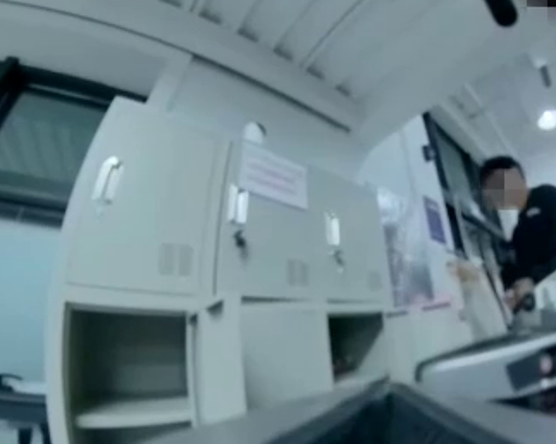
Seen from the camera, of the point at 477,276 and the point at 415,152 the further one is the point at 415,152.
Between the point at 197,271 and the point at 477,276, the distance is 160.7 centimetres.
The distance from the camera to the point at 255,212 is 68.1 centimetres.
